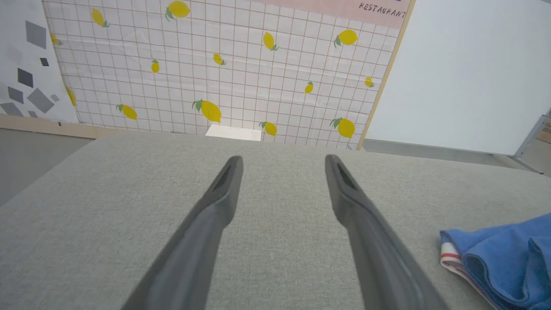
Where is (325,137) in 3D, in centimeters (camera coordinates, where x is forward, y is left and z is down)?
(88.9, -21.5, -3.9)

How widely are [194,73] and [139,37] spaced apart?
20.2cm

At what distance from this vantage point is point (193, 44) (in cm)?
70.3

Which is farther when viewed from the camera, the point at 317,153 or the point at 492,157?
the point at 492,157

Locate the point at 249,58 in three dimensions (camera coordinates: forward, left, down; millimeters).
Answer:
(729, 82, -306)

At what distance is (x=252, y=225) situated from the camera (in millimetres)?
228

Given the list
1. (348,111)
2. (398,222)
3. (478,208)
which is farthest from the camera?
(348,111)

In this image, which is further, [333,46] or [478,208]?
[333,46]

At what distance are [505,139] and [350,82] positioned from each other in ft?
3.49

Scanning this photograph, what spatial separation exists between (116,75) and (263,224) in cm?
83.1

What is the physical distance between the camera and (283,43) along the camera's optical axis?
27.82 inches

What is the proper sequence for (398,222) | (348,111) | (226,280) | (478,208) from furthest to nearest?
(348,111) → (478,208) → (398,222) → (226,280)

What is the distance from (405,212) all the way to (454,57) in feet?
3.23

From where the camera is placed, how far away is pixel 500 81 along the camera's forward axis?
945 millimetres

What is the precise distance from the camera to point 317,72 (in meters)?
0.76

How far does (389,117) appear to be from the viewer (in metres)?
1.03

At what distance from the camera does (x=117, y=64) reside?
0.73 metres

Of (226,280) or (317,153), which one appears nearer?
(226,280)

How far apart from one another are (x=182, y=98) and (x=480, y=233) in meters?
0.86

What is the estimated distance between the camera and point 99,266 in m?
0.17

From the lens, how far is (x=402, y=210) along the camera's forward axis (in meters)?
0.28

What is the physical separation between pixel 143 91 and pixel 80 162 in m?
0.57

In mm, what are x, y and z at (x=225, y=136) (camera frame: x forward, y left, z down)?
(798, 181, -42)
